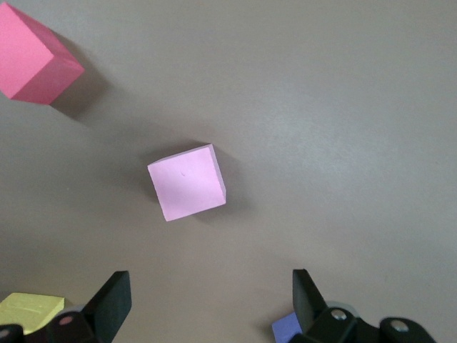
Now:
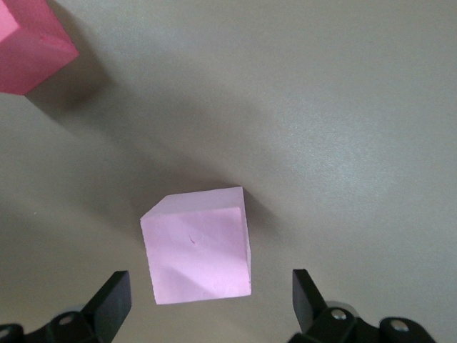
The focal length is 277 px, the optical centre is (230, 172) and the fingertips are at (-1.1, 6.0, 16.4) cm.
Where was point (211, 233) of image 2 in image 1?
[194, 167]
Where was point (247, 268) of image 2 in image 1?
[220, 186]
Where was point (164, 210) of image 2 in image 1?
[162, 159]
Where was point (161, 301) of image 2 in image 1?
[169, 217]
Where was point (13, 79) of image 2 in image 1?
[44, 93]
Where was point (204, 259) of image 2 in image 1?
[192, 184]
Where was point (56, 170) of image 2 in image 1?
[78, 154]
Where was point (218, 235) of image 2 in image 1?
[198, 168]
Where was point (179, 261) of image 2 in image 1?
[176, 188]
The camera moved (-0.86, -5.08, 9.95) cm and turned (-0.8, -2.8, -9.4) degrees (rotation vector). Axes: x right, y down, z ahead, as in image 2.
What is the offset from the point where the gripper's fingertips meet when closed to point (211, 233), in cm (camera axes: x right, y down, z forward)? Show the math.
In image 1: (194, 167)
Lens distortion: small
With the camera's turn undone = (194, 167) rotated by (0.8, 2.8, 9.4) degrees = (209, 158)
Shift in y = 158 − 233 = -75 px
Pixels from centre = 158 − 172 = -14 px
Depth = (focal length × move down − pixels from centre × move ahead) ÷ shift = (277 × (-5.08) − (-14) × 9.95) ÷ (-75) = (-1407.16 − (-139.3)) ÷ (-75) = -1267.86 ÷ (-75) = 16.9 cm
Right of the camera = (x − centre x) × depth ÷ focal length = (211 − 230) × 16.9 ÷ 277 = -1.2 cm
Down from the camera = (y − centre y) × depth ÷ focal length = (233 − 172) × 16.9 ÷ 277 = 3.7 cm
Offset = (right, down, depth) − fingertips = (-1.2, 3.7, 16.9) − (-1.1, 6.0, 16.4) = (-0.1, -2.3, 0.5) cm
Would closing now pinch that exact spot? no
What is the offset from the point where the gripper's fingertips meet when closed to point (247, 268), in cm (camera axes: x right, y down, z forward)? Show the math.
In image 1: (220, 186)
Lens distortion: small
With the camera's turn undone = (220, 186) rotated by (0.8, 2.8, 9.4) degrees = (232, 181)
Shift in y = 181 − 268 = -87 px
Pixels from centre = 181 − 172 = 9 px
Depth = (focal length × move down − pixels from centre × move ahead) ÷ shift = (277 × (-5.08) − 9 × 9.95) ÷ (-87) = (-1407.16 − 89.55) ÷ (-87) = -1496.71 ÷ (-87) = 17.2 cm
Right of the camera = (x − centre x) × depth ÷ focal length = (247 − 230) × 17.2 ÷ 277 = 1.1 cm
Down from the camera = (y − centre y) × depth ÷ focal length = (268 − 172) × 17.2 ÷ 277 = 6.0 cm
Offset = (right, down, depth) − fingertips = (1.1, 6.0, 17.2) − (-1.1, 6.0, 16.4) = (2.2, 0.0, 0.8) cm
Would closing now pinch that exact spot? maybe
